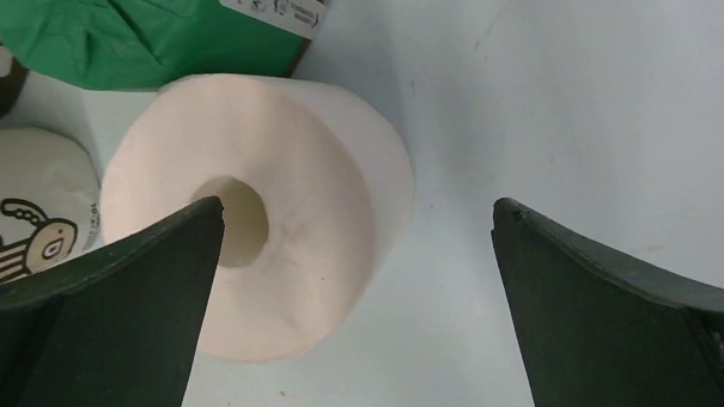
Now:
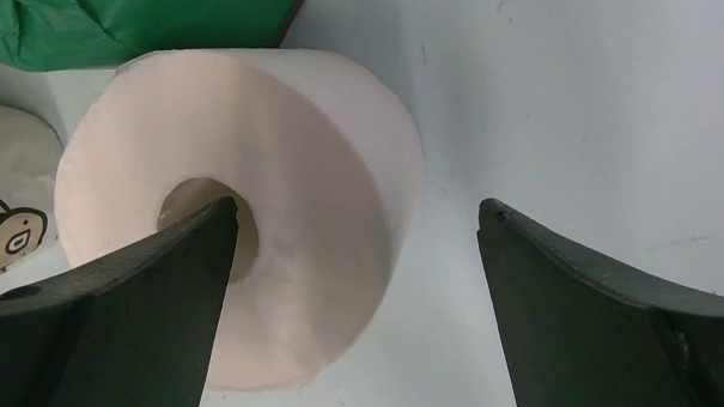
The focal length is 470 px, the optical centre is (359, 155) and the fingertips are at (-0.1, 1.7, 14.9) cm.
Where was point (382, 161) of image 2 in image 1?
[373, 167]
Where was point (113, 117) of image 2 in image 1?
[153, 129]
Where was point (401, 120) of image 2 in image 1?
[393, 143]
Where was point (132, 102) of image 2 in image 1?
[170, 115]
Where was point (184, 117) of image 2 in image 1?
[213, 128]
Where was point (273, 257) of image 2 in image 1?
[281, 243]
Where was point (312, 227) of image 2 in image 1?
[313, 218]
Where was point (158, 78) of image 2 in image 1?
[193, 96]
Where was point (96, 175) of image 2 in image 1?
[139, 176]
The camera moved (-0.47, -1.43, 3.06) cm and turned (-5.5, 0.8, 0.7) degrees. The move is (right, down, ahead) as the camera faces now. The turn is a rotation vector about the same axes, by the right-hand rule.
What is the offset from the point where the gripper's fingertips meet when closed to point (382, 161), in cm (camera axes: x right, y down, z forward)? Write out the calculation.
Match in image 1: (373, 167)
Lens distortion: small
Corrected for the turn = (373, 167) rotated by (5.5, -0.8, -0.7) degrees = (366, 122)
Shift in y = 122 − 161 = -39 px
Pixels from centre = 122 − 155 = -33 px
Depth = (focal length × move down − pixels from centre × move ahead) / shift = (470 × (-1.43) − (-33) × 3.06) / (-39) = (-672.1 − (-100.98)) / (-39) = -571.12 / (-39) = 14.6 cm
Right of the camera = (x − centre x) × depth / focal length = (382 − 359) × 14.6 / 470 = 0.7 cm
Down from the camera = (y − centre y) × depth / focal length = (161 − 155) × 14.6 / 470 = 0.2 cm
Offset = (right, down, depth) − fingertips = (0.7, 0.2, 14.6) − (-0.1, 1.7, 14.9) = (0.8, -1.5, -0.3) cm
Would closing now pinch that exact spot? maybe
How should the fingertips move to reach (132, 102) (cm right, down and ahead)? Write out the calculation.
Match in image 1: (170, 115)
Lens distortion: small
Corrected for the turn = (170, 115) rotated by (5.5, -0.8, -0.7) degrees = (159, 71)
Shift in y = 71 − 102 = -31 px
Pixels from centre = 71 − 155 = -84 px
Depth = (focal length × move down − pixels from centre × move ahead) / shift = (470 × (-1.43) − (-84) × 3.06) / (-31) = (-672.1 − (-257.04)) / (-31) = -415.06 / (-31) = 13.4 cm
Right of the camera = (x − centre x) × depth / focal length = (132 − 359) × 13.4 / 470 = -6.5 cm
Down from the camera = (y − centre y) × depth / focal length = (102 − 155) × 13.4 / 470 = -1.5 cm
Offset = (right, down, depth) − fingertips = (-6.5, -1.5, 13.4) − (-0.1, 1.7, 14.9) = (-6.4, -3.2, -1.5) cm
Would closing now pinch that exact spot? no
